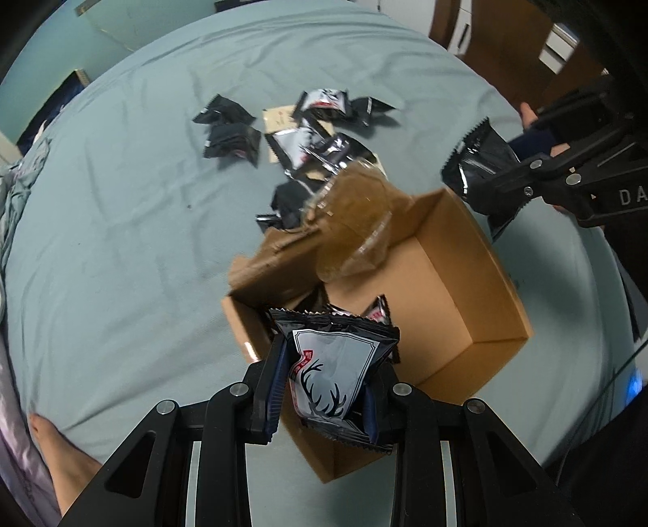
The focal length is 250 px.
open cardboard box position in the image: (446, 308)
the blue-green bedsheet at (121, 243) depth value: 0.215 m
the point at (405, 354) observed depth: 0.198 m
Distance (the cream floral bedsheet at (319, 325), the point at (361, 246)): not in view
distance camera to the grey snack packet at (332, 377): 0.091 m
